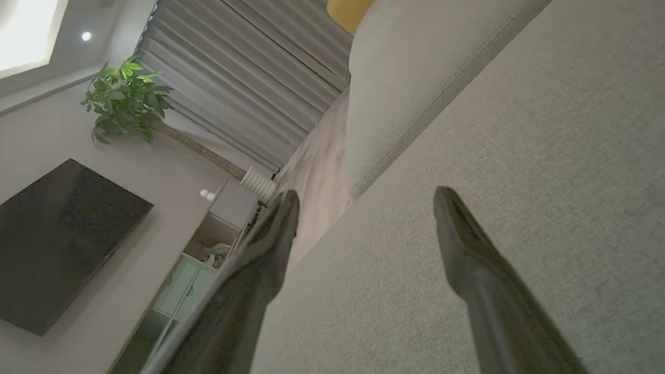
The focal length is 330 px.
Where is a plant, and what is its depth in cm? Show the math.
Pixel: (124, 98)
Opposite edges: (101, 142), (146, 70)
Apparent size = sqrt((146 - 101)^2 + (142 - 70)^2) = 85 px
Actual size ≈ 80.0 cm
Distance = focal length * actual size / apparent size = 330 * 80.0 / 85 = 310.6 cm
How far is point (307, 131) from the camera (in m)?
4.148
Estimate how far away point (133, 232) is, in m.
2.629
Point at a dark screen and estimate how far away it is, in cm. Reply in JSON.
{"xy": [30, 241], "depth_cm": 202.5}
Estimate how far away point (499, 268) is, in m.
0.075
